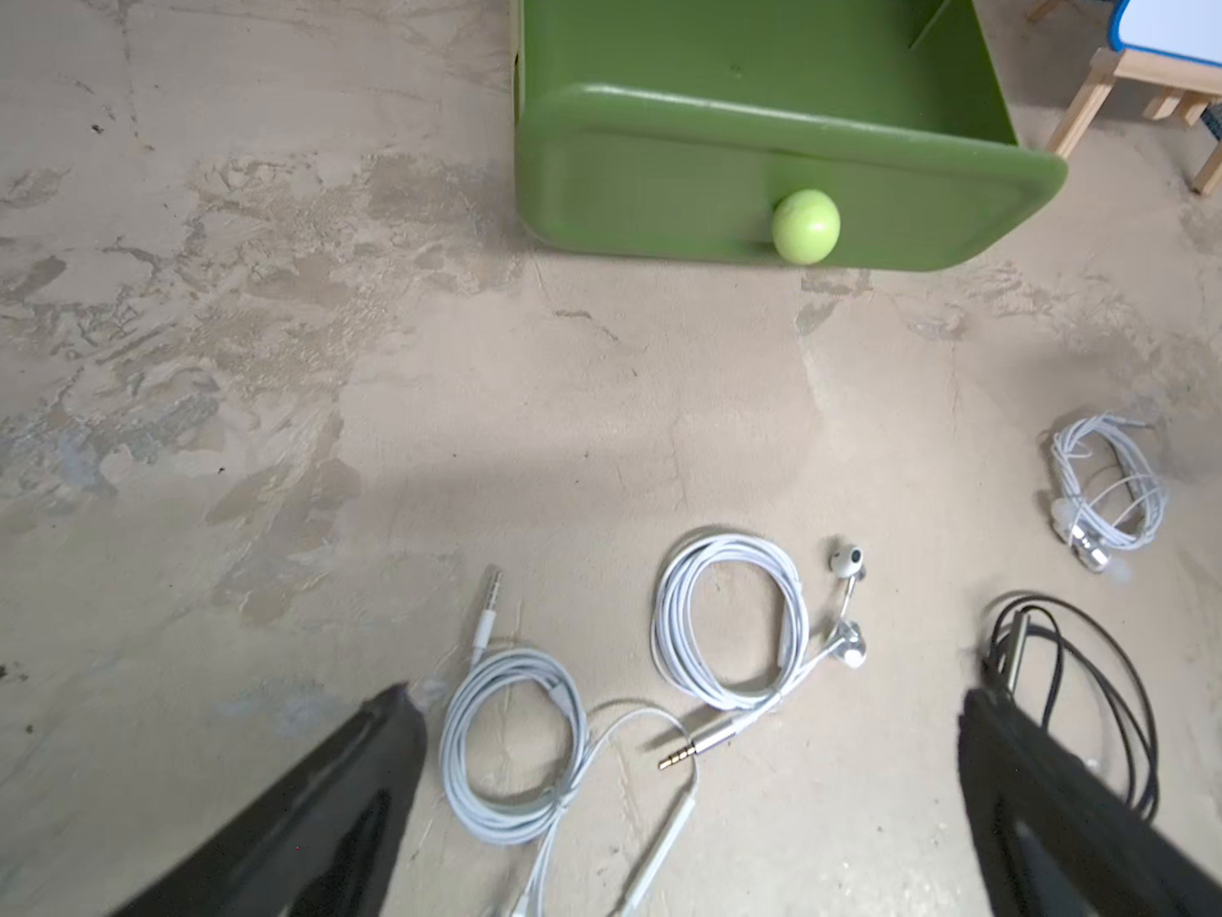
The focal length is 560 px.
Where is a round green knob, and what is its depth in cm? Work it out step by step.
Position in the image: (803, 216)
Edges: (772, 227), (839, 227)
Size in the image = 839 - 772 = 67 px
Real size: about 2.3 cm
Distance from the camera = focal length * real size / size in the image = 560 * 2.3 / 67 = 19.2 cm
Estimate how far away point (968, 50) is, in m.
0.250
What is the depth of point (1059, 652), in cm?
26.7
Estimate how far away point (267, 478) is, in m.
0.208
